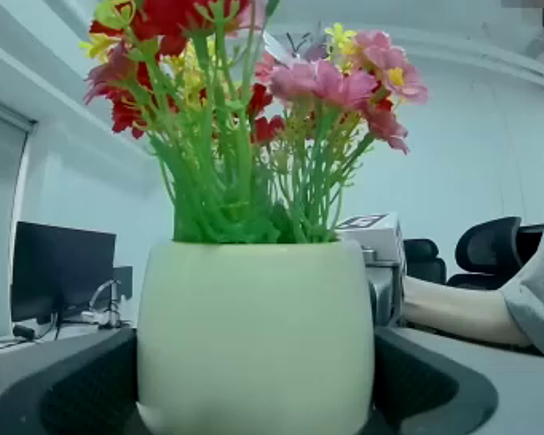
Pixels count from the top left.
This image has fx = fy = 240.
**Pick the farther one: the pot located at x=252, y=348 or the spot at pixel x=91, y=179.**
spot at pixel x=91, y=179

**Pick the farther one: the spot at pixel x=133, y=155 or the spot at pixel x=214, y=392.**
spot at pixel x=133, y=155

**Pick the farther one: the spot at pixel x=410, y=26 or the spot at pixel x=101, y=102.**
spot at pixel x=410, y=26

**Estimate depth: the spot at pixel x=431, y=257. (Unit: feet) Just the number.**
5.3

